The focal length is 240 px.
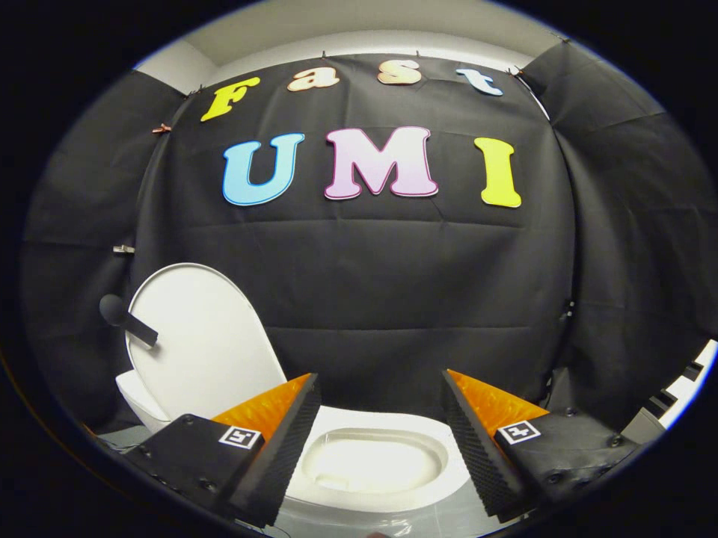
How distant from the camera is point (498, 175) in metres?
0.698

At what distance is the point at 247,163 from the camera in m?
0.773

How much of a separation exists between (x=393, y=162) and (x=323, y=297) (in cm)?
54.7

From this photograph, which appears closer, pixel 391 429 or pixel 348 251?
pixel 391 429

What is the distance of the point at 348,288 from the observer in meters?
0.749

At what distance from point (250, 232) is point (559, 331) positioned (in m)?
1.221

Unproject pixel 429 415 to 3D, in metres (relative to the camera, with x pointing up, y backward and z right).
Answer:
(-0.634, -0.737, 0.254)

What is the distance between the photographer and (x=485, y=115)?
69.3cm

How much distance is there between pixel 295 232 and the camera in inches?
30.01

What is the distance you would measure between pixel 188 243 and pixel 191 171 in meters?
0.372

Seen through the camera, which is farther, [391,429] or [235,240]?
[235,240]

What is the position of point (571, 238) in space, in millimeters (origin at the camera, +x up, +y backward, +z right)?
(147, -669, 805)

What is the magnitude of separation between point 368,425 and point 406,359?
1.179 feet

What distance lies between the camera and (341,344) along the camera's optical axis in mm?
750

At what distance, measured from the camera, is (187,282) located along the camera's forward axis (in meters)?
0.378

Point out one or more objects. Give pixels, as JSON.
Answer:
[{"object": "toilet lid", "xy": [198, 340]}]

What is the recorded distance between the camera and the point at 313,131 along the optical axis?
2.481 ft
